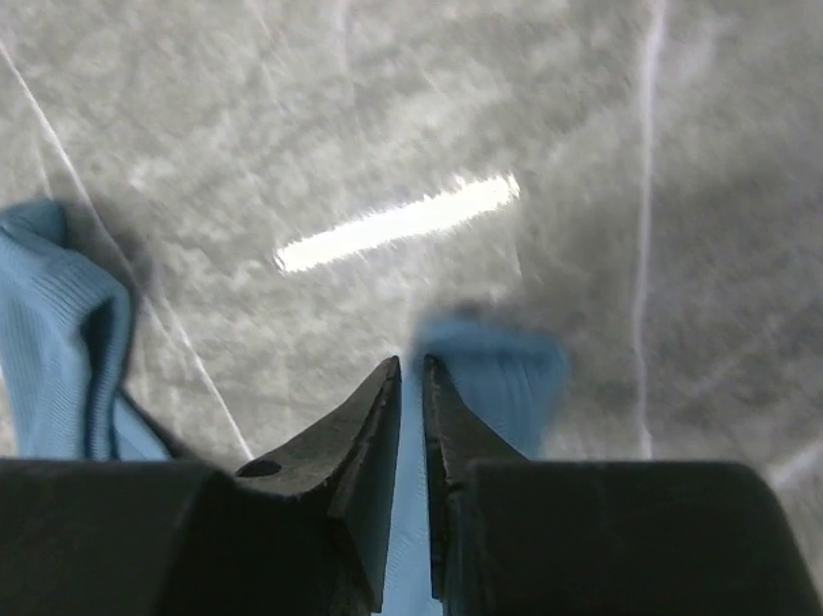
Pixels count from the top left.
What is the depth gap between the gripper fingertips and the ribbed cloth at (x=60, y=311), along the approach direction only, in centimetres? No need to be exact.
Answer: Close to 3cm.
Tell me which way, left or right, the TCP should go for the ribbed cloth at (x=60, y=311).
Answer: It's left for the ribbed cloth at (x=60, y=311).
